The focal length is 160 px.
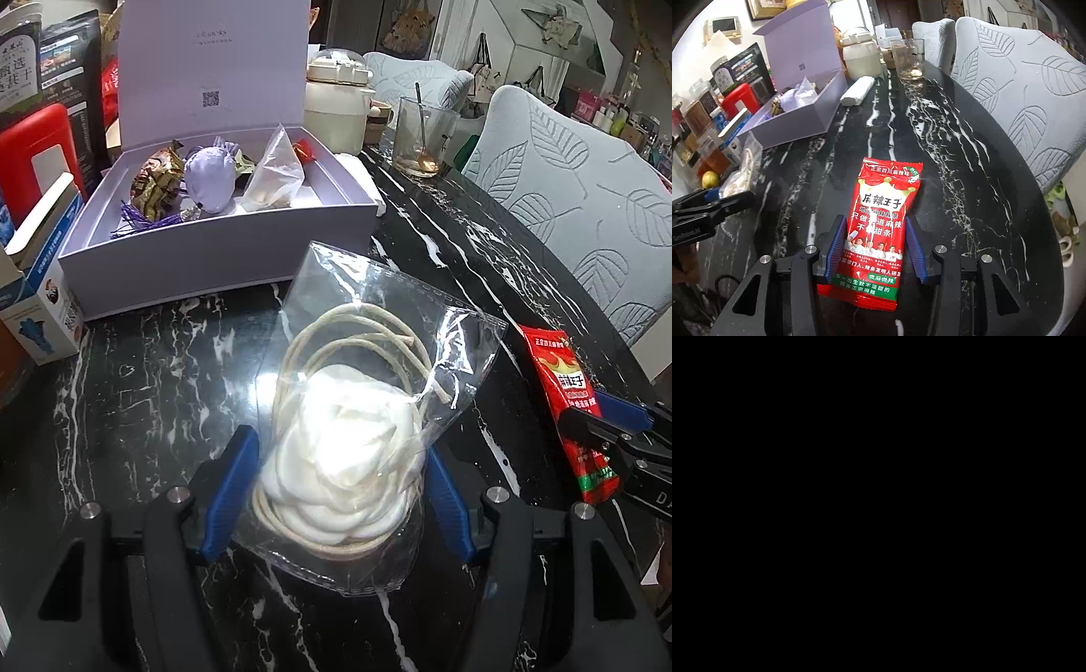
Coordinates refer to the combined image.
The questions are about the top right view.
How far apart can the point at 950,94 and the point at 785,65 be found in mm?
445

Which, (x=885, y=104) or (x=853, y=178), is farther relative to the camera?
(x=885, y=104)

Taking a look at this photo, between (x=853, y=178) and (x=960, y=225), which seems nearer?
(x=960, y=225)

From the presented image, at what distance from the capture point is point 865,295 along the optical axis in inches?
3.17

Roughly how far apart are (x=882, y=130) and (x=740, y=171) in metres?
0.202

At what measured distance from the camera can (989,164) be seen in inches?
5.98

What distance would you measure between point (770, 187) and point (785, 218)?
0.070 metres

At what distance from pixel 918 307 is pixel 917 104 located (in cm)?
28.4

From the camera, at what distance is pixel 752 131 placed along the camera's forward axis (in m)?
0.236

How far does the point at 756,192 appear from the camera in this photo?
199 millimetres

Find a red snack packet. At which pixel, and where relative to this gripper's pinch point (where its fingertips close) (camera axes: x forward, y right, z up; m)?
[882,207], offset (-0.011, 0.003, 0.013)

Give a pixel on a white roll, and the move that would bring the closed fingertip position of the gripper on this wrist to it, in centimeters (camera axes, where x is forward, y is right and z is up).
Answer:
(857, 91), offset (16.9, -4.0, 21.5)

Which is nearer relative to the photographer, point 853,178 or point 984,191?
point 984,191

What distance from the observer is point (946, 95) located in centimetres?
26.8

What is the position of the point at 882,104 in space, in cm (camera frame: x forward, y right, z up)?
(27.5, 1.1, 13.2)

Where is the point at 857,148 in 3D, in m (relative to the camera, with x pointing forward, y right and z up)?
(0.209, -0.024, 0.037)

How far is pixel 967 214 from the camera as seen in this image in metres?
0.125

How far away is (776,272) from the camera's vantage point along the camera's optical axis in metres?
0.057

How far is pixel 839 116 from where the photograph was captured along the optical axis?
0.918ft
